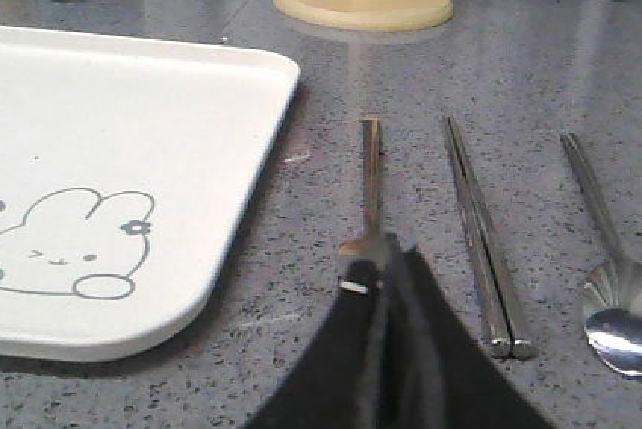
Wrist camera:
Tap the fork @ <370, 167> on its side farthest from the spoon @ <630, 310>. Does it scoot right or left as the camera sees it?
right
Suppose the spoon @ <630, 310> and the fork @ <370, 167> swapped positions. From the camera's view, which side of the spoon @ <630, 310> would the fork @ <370, 167> sit on, left or right?
right
